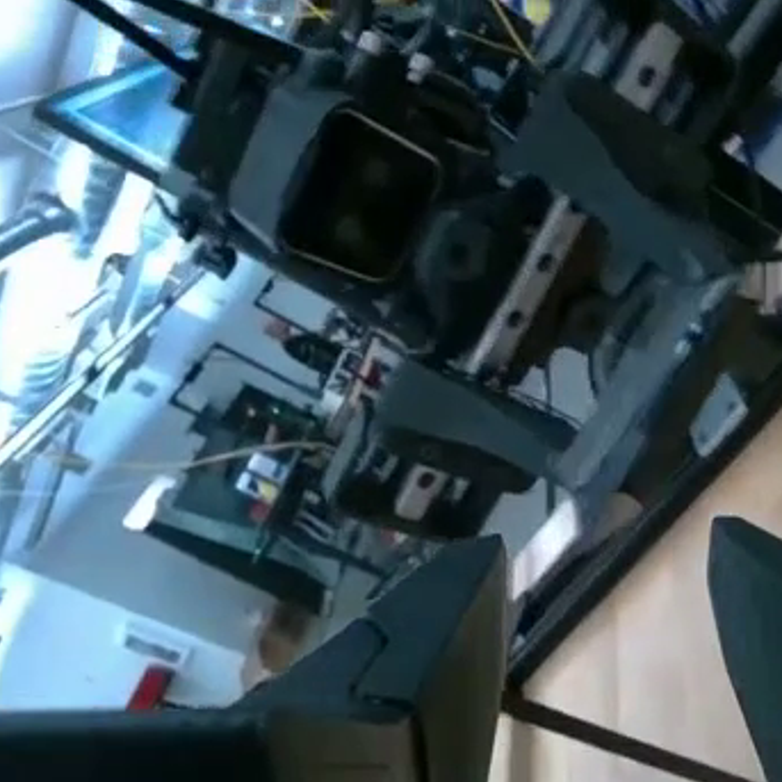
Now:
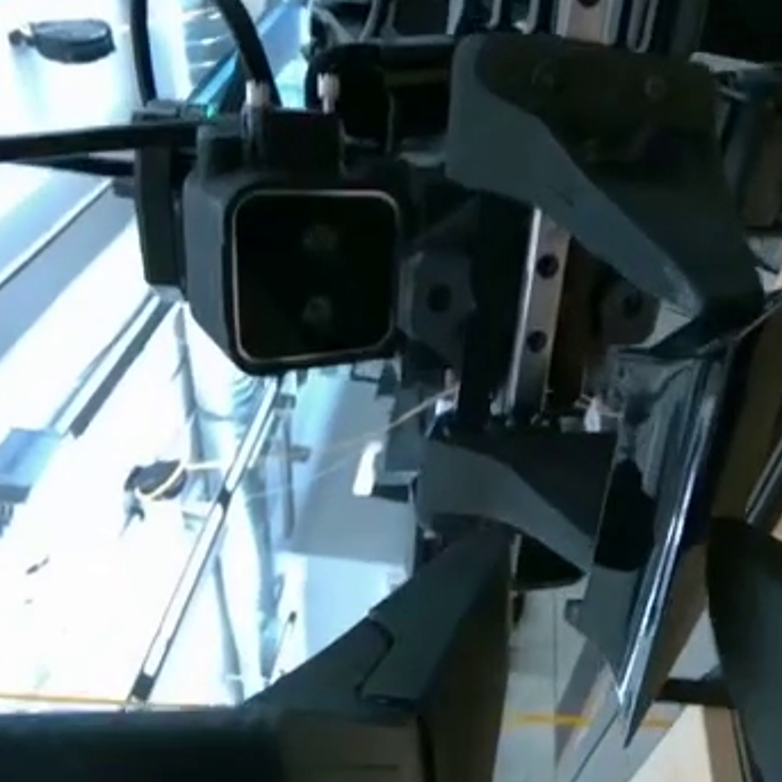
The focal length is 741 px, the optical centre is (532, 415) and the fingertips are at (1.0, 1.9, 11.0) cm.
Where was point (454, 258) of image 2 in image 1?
[480, 227]
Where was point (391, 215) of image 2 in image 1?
[433, 178]
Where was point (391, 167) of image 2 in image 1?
[442, 143]
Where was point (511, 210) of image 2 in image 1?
[522, 213]
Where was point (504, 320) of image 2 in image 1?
[491, 298]
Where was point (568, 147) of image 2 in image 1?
[617, 164]
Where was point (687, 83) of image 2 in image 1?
[693, 166]
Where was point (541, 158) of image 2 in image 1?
[595, 164]
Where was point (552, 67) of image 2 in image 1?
[612, 110]
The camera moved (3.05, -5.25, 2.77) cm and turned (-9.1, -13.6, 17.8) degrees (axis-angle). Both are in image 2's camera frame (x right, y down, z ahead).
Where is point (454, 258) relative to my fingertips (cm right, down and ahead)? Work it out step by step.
Same point in image 1: (480, 227)
Lens distortion: small
With the camera's turn undone = (480, 227) rotated by (9.1, 13.6, -17.8) degrees = (579, 95)
Parallax in y = 95 - 258 = -163 px
Pixels from centre = 95 - 415 = -320 px
Depth = (focal length × move down - pixels from centre × move ahead) / parallax = (741 × (-5.25) - (-320) × 2.77) / (-163) = (-3890.25 - (-886.4)) / (-163) = -3003.85 / (-163) = 18.4 cm
Right of the camera = (x - centre x) × depth / focal length = (454 - 532) × 18.4 / 741 = -1.9 cm
Down from the camera = (y - centre y) × depth / focal length = (258 - 415) × 18.4 / 741 = -3.9 cm
From the fingertips = (right, down, depth) - fingertips = (-1.9, -3.9, 18.4) - (1.0, 1.9, 11.0) = (-2.9, -5.8, 7.4) cm
Would the fingertips close on that exact spot? no
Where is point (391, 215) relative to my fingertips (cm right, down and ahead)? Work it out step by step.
Same point in image 1: (433, 178)
Lens distortion: small
With the camera's turn undone = (433, 178) rotated by (9.1, 13.6, -17.8) degrees = (517, 64)
Parallax in y = 64 - 215 = -151 px
Pixels from centre = 64 - 415 = -351 px
Depth = (focal length × move down - pixels from centre × move ahead) / parallax = (741 × (-5.25) - (-351) × 2.77) / (-151) = (-3890.25 - (-972.27)) / (-151) = -2917.98 / (-151) = 19.3 cm
Right of the camera = (x - centre x) × depth / focal length = (391 - 532) × 19.3 / 741 = -3.7 cm
Down from the camera = (y - centre y) × depth / focal length = (215 - 415) × 19.3 / 741 = -5.2 cm
From the fingertips = (right, down, depth) - fingertips = (-3.7, -5.2, 19.3) - (1.0, 1.9, 11.0) = (-4.7, -7.1, 8.3) cm
Would the fingertips close on that exact spot? no
